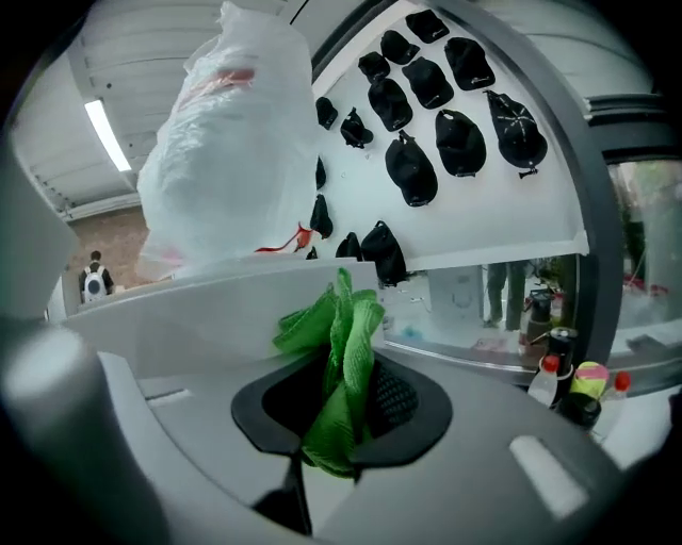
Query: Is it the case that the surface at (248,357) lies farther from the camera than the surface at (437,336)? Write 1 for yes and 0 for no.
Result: 0
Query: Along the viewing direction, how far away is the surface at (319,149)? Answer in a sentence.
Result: I'd say 91.6 cm.
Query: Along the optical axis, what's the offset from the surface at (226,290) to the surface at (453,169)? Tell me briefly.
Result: by 29.3 cm
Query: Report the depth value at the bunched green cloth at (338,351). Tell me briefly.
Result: Somewhere near 9.3 cm.
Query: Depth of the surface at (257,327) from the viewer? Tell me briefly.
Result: 9.4 cm from the camera.
